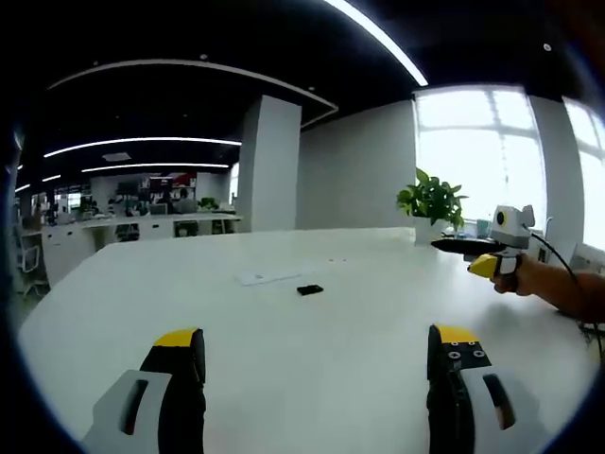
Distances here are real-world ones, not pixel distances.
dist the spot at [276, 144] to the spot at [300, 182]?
1348 mm
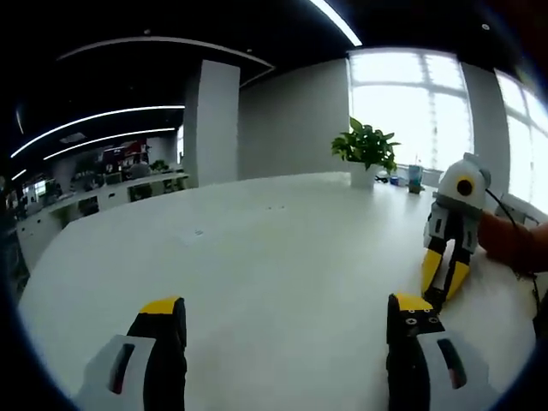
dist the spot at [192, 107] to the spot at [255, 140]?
1463 mm
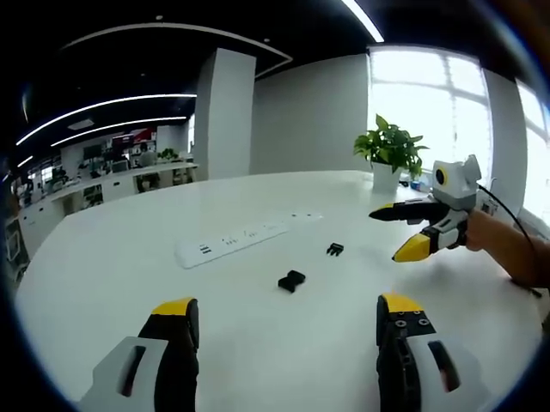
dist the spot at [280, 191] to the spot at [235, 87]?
2436 mm
